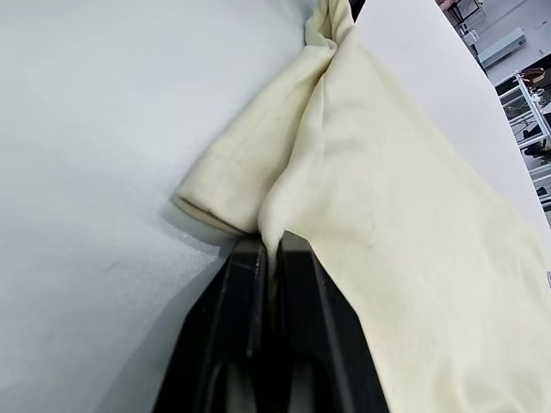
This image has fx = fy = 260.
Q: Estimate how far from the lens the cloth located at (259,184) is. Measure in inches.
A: Around 3.7 inches.
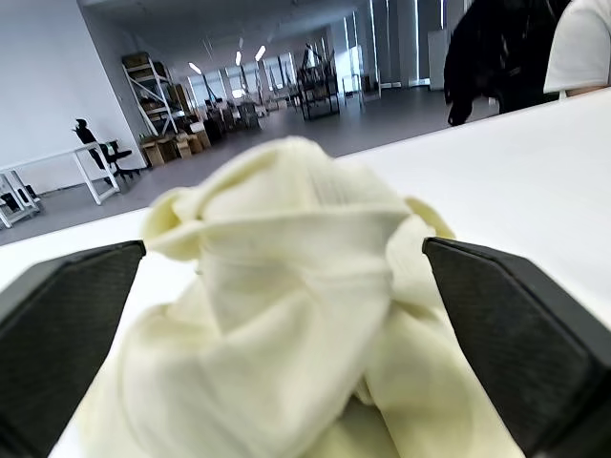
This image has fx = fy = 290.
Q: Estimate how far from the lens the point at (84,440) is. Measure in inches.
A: Around 5.1 inches.
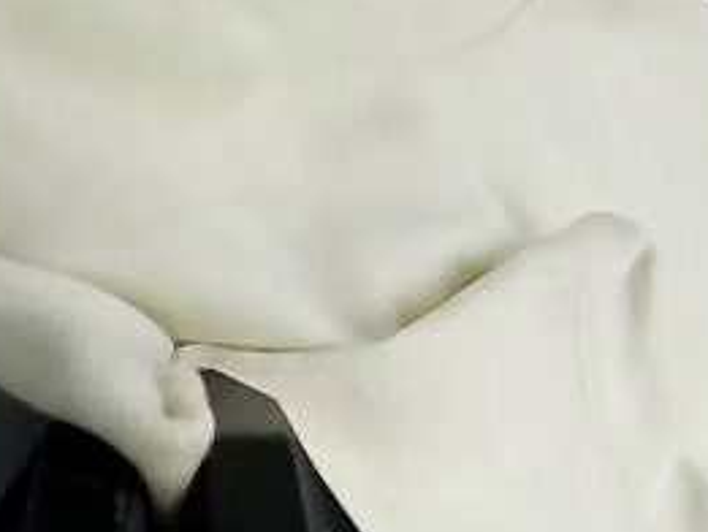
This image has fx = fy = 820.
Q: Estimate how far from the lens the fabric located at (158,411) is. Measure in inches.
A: Around 2.7 inches.
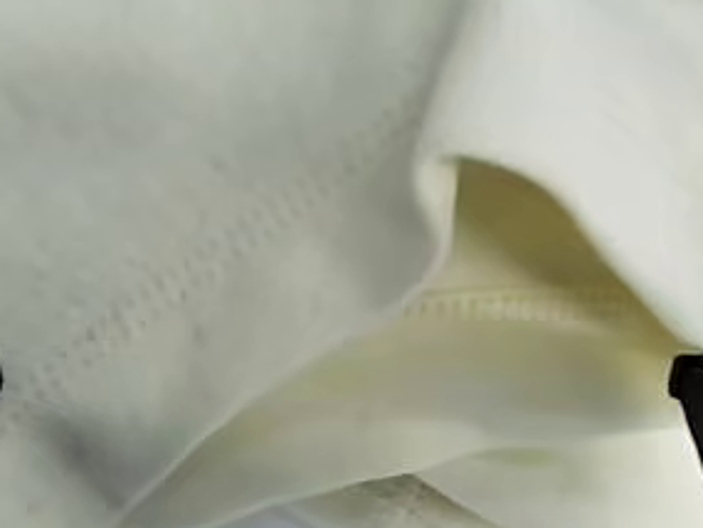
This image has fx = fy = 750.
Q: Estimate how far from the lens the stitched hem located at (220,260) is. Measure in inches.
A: Around 3.7 inches.
